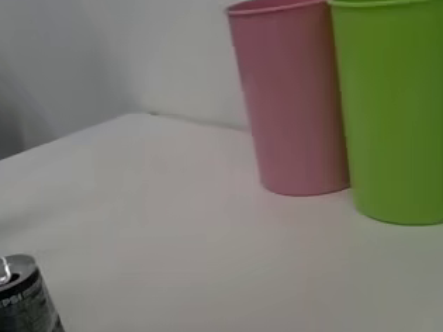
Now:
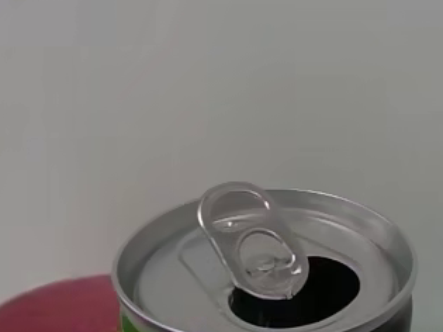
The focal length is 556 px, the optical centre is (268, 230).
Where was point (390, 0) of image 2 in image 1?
out of view
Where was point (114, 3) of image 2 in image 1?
out of view
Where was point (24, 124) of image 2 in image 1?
out of view
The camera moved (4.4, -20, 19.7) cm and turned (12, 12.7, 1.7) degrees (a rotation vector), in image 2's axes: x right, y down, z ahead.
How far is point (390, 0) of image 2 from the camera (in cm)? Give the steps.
In image 1: out of view, so can't triangulate
Depth ≈ 34.1 cm
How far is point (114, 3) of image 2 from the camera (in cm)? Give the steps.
In image 1: out of view, so can't triangulate
Depth ≈ 45.9 cm
